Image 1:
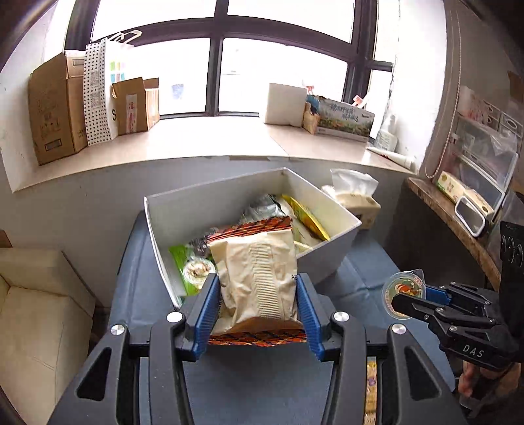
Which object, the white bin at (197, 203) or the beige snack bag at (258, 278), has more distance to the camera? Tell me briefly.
I'd go with the white bin.
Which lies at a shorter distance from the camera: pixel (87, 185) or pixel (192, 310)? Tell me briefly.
Pretty sure it's pixel (192, 310).
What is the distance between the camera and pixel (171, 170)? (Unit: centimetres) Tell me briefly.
Around 41 cm.
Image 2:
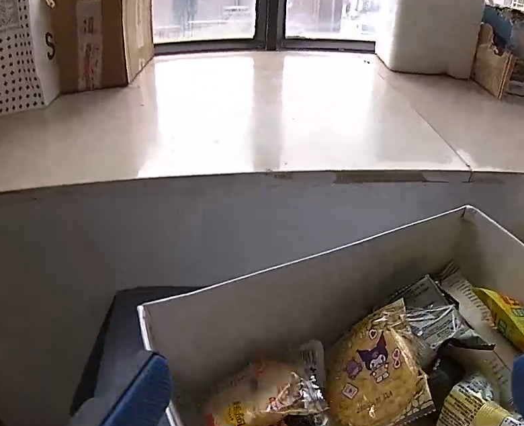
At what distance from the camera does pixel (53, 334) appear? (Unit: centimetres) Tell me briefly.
Looks like 47 cm.
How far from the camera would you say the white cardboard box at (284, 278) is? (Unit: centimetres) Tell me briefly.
About 28 cm from the camera.
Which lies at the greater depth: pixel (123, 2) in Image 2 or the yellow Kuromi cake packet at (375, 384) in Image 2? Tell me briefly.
The farther one is pixel (123, 2) in Image 2.
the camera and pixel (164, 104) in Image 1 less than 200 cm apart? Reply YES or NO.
YES.
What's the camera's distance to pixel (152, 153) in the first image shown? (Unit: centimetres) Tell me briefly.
Maybe 41 cm.
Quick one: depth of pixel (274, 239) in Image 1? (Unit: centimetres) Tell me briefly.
Somewhere near 13 cm.
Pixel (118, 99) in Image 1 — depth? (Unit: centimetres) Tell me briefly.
Around 47 cm.
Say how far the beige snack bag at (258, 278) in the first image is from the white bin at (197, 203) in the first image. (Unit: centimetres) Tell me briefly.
Estimated: 26 cm.
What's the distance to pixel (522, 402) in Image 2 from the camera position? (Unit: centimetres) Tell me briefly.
It's 9 cm away.
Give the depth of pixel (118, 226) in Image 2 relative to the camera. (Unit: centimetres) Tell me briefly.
Estimated at 39 cm.
